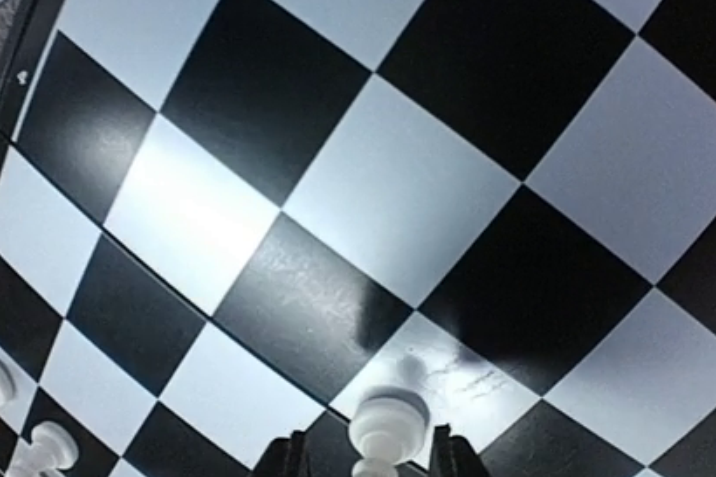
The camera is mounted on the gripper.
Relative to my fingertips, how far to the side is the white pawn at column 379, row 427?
Right by 2 millimeters
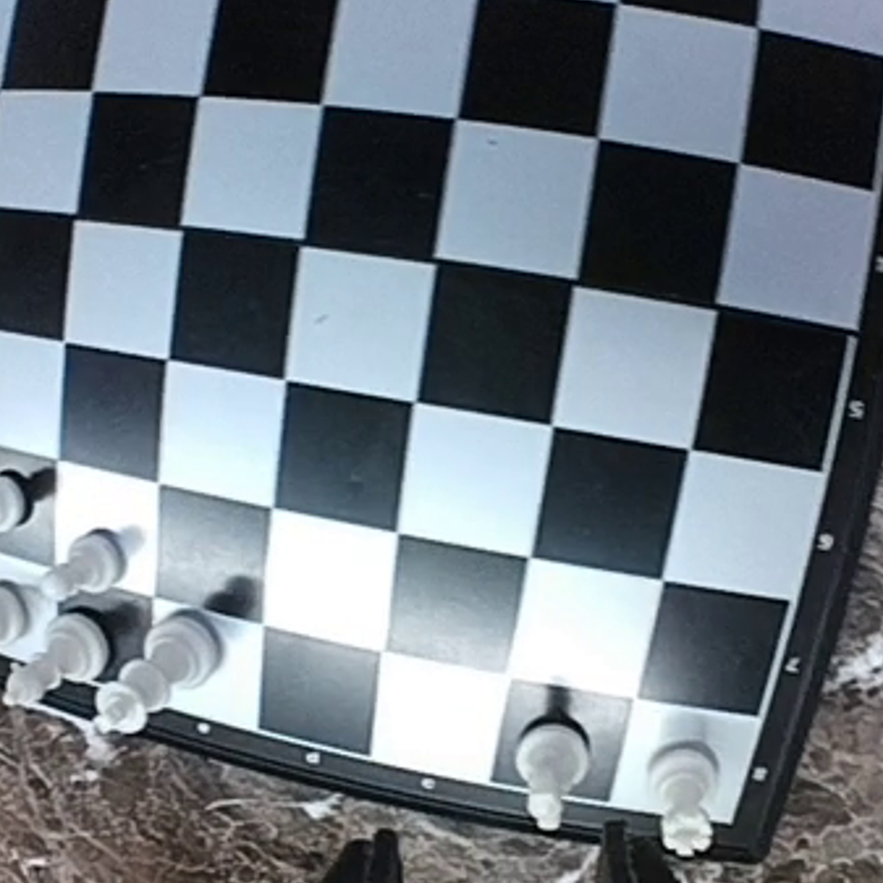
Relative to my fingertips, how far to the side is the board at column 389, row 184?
Left by 25 millimeters
